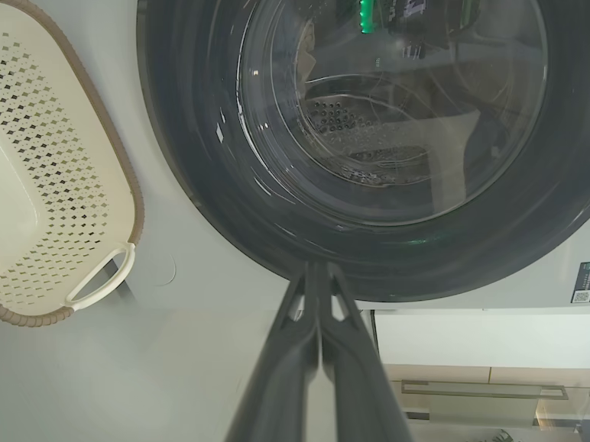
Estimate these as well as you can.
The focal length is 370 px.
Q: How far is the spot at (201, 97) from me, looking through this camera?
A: 15.3 inches
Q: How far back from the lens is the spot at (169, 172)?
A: 18.4 inches
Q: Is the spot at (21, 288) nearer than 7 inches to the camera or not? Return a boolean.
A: false
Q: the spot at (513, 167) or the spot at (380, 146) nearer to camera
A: the spot at (513, 167)
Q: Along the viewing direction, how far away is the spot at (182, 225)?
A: 20.0 inches
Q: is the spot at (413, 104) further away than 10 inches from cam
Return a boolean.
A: true
